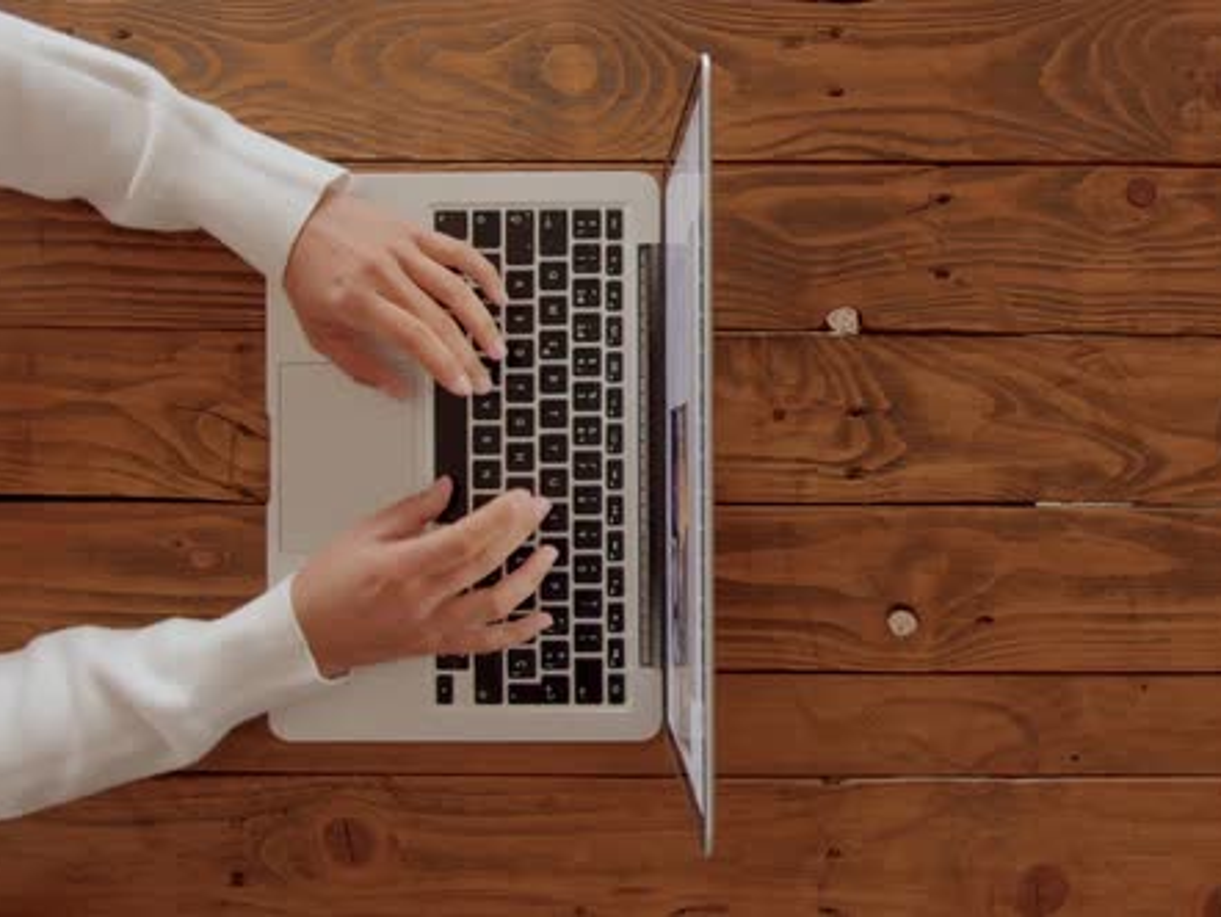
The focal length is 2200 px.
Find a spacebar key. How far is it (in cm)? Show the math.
Location: (451, 451)
Edge pixels: (446, 390), (457, 520)
Size in the image = √((457 − 446)² + (520 − 390)²) = 130 px
Physical size ≈ 6.8 cm
Distance from the camera = focal length × physical size / size in the image = 2200 × 6.8 / 130 = 115.1 cm
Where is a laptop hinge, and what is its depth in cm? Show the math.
Location: (653, 457)
Edge pixels: (653, 247), (653, 667)
Size in the image = 667 − 247 = 420 px
Physical size ≈ 21.8 cm
Distance from the camera = focal length × physical size / size in the image = 2200 × 21.8 / 420 = 114.2 cm
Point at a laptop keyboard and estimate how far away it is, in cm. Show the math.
Location: (551, 446)
Edge pixels: (540, 208), (551, 705)
Size in the image = √((551 − 540)² + (705 − 208)²) = 497 px
Physical size ≈ 25.8 cm
Distance from the camera = focal length × physical size / size in the image = 2200 × 25.8 / 497 = 114.2 cm
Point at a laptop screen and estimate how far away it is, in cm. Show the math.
Location: (691, 443)
Edge pixels: (703, 56), (708, 846)
Size in the image = √((708 − 703)² + (846 − 56)²) = 790 px
Physical size ≈ 37.9 cm
Distance from the camera = focal length × physical size / size in the image = 2200 × 37.9 / 790 = 105.5 cm
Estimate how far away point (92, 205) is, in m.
1.18
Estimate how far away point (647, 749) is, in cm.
118.7
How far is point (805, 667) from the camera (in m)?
1.19
